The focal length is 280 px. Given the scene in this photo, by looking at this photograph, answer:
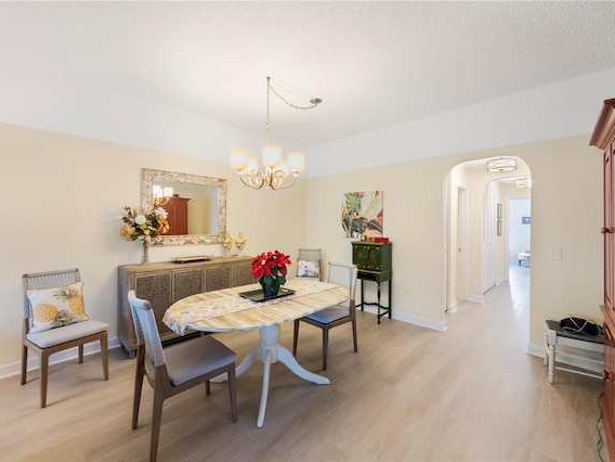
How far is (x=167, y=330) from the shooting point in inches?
120

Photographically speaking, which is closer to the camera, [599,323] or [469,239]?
[599,323]

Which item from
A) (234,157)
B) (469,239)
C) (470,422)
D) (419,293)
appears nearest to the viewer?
(470,422)

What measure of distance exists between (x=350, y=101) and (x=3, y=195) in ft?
11.6

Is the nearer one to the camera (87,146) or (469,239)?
(87,146)

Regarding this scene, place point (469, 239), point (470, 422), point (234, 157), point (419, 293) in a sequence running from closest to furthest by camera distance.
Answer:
point (470, 422) → point (234, 157) → point (419, 293) → point (469, 239)

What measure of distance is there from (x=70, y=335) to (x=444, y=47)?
382cm

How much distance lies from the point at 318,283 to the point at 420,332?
1.71m

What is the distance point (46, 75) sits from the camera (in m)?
2.62

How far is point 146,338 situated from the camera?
1648 mm

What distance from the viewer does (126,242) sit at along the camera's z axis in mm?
3144

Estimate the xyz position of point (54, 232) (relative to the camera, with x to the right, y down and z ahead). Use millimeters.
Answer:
(-2489, 15, 2708)

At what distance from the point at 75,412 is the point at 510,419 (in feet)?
10.3

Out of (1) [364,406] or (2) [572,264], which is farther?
(2) [572,264]

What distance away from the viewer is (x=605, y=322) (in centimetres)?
193

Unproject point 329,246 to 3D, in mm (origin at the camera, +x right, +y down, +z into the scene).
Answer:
(386, 276, 4991)

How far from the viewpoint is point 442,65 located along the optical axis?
2.56 m

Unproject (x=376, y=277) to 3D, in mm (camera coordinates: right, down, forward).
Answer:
(955, 642, 3958)

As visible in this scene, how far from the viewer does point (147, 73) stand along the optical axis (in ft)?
8.69

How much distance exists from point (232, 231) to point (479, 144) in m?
3.40

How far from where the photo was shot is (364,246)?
13.7 ft

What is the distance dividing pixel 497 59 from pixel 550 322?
98.3 inches

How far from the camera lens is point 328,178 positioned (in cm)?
499
